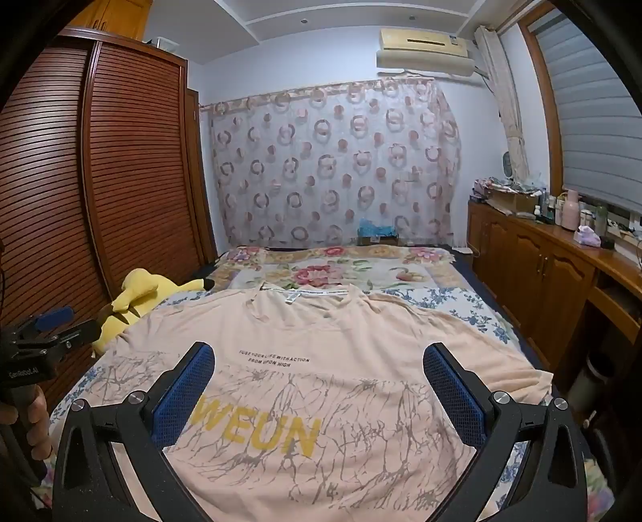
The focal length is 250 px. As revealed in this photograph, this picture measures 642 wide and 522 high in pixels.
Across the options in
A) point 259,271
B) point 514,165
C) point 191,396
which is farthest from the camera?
point 514,165

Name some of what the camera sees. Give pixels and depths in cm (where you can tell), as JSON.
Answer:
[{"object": "wooden cabinet", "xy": [554, 265]}, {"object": "yellow plush toy", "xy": [141, 297], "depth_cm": 64.7}, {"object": "pale pink T-shirt", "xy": [333, 337]}]

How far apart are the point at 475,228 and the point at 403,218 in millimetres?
658

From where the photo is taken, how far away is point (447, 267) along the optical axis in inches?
41.41

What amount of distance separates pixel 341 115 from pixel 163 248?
5.665ft

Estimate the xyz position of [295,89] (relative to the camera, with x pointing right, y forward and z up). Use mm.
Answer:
(-193, 1750, 1625)

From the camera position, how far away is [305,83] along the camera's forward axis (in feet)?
5.660

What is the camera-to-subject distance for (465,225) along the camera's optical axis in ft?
6.526

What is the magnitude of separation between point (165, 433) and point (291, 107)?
7.681 feet

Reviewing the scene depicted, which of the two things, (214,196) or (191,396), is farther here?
(214,196)

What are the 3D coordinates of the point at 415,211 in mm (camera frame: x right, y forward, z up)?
(832, 2018, 578)

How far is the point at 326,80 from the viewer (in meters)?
1.696

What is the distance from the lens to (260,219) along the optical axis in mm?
2273

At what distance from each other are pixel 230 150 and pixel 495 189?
7.392 feet

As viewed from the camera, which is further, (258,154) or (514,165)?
(258,154)

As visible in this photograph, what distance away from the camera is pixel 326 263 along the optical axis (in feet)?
3.888

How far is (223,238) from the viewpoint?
2.401 meters

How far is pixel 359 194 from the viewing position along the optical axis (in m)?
2.075
